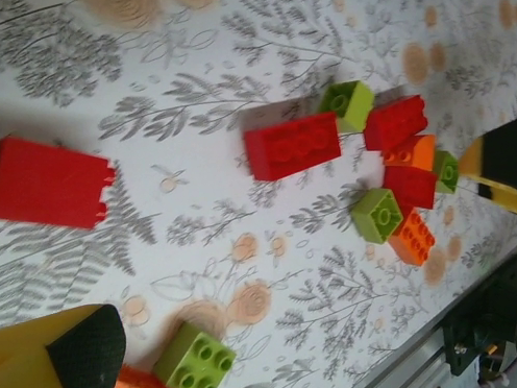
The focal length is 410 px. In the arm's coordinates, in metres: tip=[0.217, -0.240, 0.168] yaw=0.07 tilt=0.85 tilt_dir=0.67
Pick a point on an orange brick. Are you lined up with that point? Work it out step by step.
Orange brick: at (413, 240)
Where the gripper would land if lowered vertically: (112, 240)
Gap right in the picture ≈ 0.239 m
Gap up in the picture ≈ -0.029 m
Picture right, in the arm's axes = (cos(yaw), sin(yaw)) = (cos(0.07), sin(0.07)) = (0.998, 0.070)
Picture up, in the arm's axes = (-sin(yaw), cos(yaw)) = (-0.070, 0.998)
Move = gap right × picture right + gap up × picture up = 0.239 × (0.998, 0.070) + (-0.029) × (-0.070, 0.998) = (0.241, -0.012) m
New position = tip + move = (0.217, -0.240) + (0.241, -0.012) = (0.458, -0.252) m
Distance to move = √(0.241² + (-0.012)²) = 0.241 m
Lined up (within 0.02 m)? 0.241 ≥ 0.02, so no
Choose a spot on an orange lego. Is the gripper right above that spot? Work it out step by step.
Orange lego: at (415, 151)
Where the gripper would land if lowered vertically: (112, 240)
Gap right in the picture ≈ 0.223 m
Gap up in the picture ≈ 0.048 m
Picture right, in the arm's axes = (cos(yaw), sin(yaw)) = (cos(0.07), sin(0.07)) = (0.998, 0.070)
Picture up, in the arm's axes = (-sin(yaw), cos(yaw)) = (-0.070, 0.998)
Move = gap right × picture right + gap up × picture up = 0.223 × (0.998, 0.070) + 0.048 × (-0.070, 0.998) = (0.219, 0.064) m
New position = tip + move = (0.217, -0.240) + (0.219, 0.064) = (0.436, -0.176) m
Distance to move = √(0.219² + 0.064²) = 0.228 m
Lined up (within 0.02 m)? 0.228 ≥ 0.02, so no
